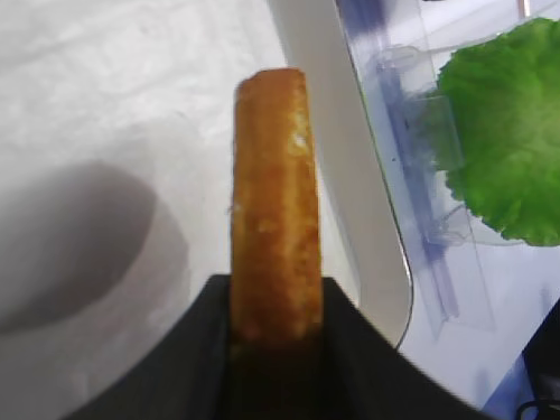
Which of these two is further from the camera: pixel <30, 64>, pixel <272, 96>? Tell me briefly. For pixel <30, 64> versus pixel <272, 96>, the deeper object is pixel <30, 64>.
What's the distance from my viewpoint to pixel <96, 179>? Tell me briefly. The range from the camera to pixel <96, 179> is 7.3 in.
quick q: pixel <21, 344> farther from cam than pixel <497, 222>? No
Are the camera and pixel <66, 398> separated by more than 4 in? Yes
